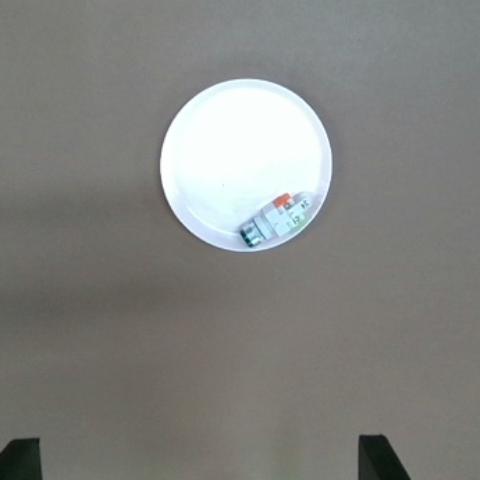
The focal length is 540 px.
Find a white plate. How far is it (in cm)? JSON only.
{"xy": [246, 144], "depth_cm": 58.5}
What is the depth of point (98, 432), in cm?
67.5
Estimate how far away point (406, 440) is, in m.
0.69
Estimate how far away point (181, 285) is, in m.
0.63
